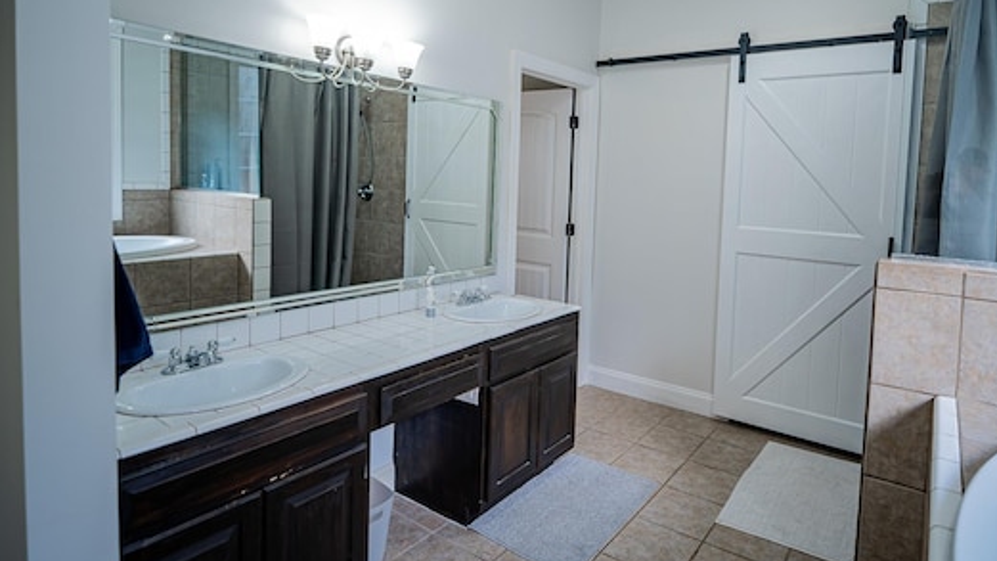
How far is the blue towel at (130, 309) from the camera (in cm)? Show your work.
Opposite edges: (115, 246), (118, 387)
True span ~ 30.5 cm
Span in the image = sqrt((118 - 115)**2 + (387 - 246)**2) = 141 px
Focal length ~ 550 px
Distance = focal length * true span / span in the image = 550 * 30.5 / 141 = 119.0 cm
